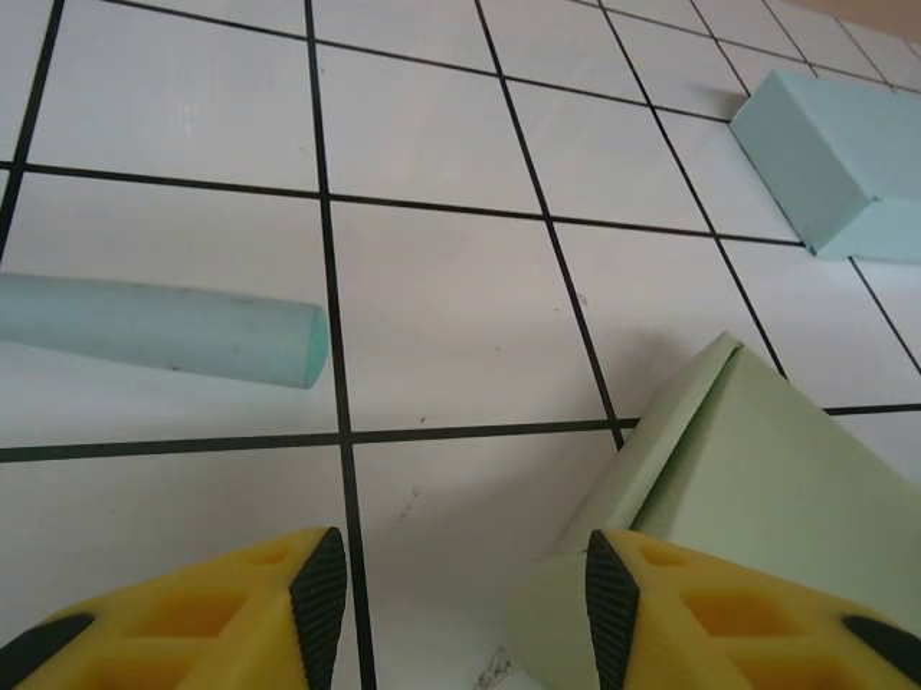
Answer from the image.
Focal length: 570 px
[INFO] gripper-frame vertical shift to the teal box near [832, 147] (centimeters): up: 3.5
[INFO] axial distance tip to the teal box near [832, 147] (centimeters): 24.7
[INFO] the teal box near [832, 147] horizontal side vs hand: right
